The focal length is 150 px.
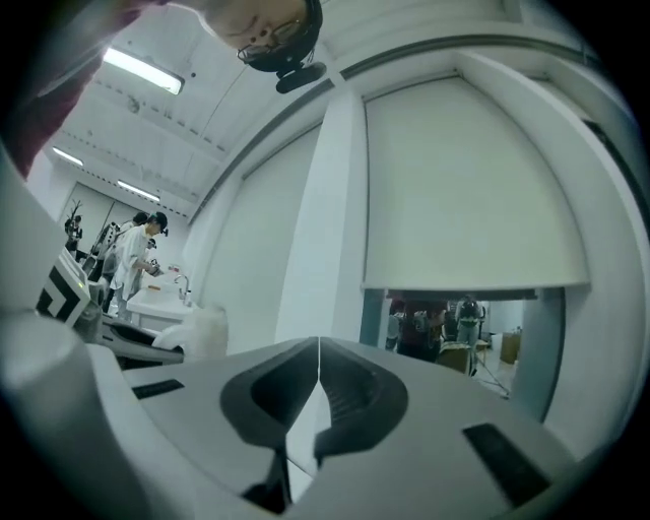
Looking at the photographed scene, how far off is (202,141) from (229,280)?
215.4 centimetres

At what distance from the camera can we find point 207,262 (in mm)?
1533

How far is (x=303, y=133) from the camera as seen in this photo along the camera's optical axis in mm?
1228

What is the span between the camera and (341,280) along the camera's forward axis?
396mm

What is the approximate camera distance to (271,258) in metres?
0.867

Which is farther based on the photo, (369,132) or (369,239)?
(369,132)

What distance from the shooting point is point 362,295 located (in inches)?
19.33

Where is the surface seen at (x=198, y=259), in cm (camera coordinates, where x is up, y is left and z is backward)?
(2.8, 142.1, -147.1)

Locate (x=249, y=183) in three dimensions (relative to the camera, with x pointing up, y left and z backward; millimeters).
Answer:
(961, 900, -1650)

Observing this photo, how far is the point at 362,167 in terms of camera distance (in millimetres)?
581

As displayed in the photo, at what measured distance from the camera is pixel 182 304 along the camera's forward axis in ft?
3.252

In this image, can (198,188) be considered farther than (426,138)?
Yes

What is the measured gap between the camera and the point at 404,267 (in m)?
0.429

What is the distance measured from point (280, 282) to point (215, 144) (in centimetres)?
240.1

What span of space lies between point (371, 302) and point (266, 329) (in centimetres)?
54.4

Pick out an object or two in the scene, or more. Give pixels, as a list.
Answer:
- person (137, 254)
- duster (202, 330)

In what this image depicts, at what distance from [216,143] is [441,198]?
2700mm

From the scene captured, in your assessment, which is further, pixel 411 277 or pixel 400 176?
pixel 400 176
